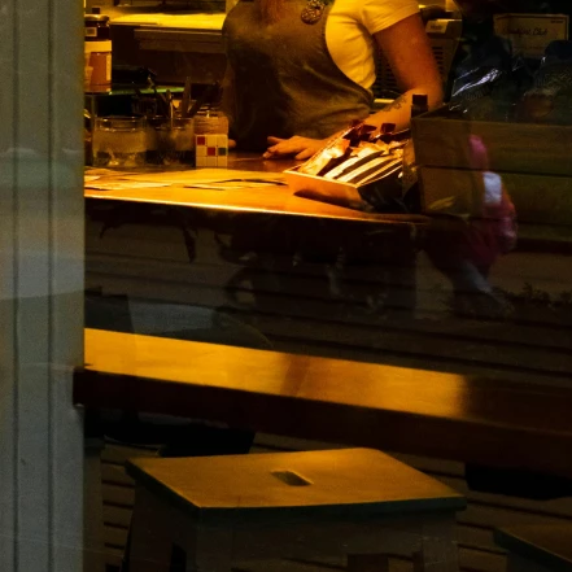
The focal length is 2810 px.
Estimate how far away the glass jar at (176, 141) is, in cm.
450.8
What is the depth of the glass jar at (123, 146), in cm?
423.8
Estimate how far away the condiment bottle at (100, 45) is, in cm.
406.9
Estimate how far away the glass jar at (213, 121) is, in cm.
455.7
